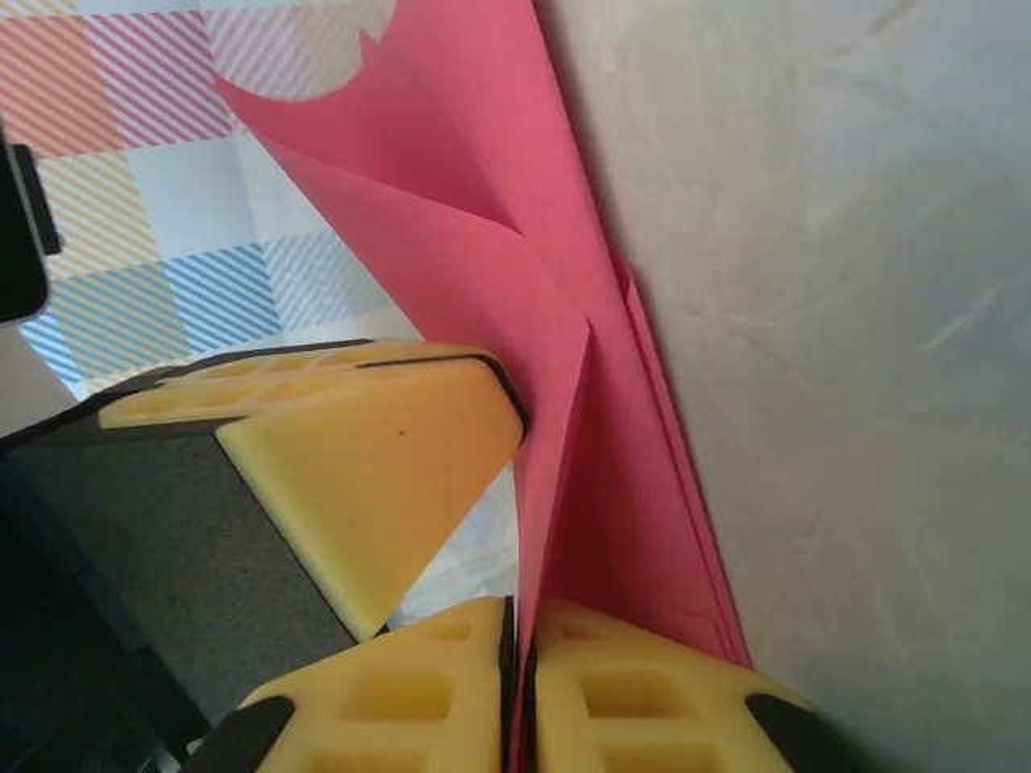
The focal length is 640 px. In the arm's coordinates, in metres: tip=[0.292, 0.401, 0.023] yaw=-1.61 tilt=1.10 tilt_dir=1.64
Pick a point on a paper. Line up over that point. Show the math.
Paper: at (438, 161)
Spot straight below the gripper: (576, 601)
Offset right in the image ≈ -0.045 m
Offset up in the image ≈ 0.056 m
Image right, in the arm's axes = (cos(yaw), sin(yaw)) = (cos(-1.61), sin(-1.61)) = (-0.039, -0.999)
Image up, in the arm's axes = (-sin(yaw), cos(yaw)) = (0.999, -0.039)
Move = offset right × image right + offset up × image up = -0.045 × (-0.039, -0.999) + 0.056 × (0.999, -0.039) = (0.058, 0.043) m
Goal = tip + move = (0.292, 0.401) + (0.058, 0.043) = (0.350, 0.444) m
Distance to move = √(0.058² + 0.043²) = 0.072 m
Lined up to begin with (within 0.02 m)? 0.072 ≥ 0.02, so no
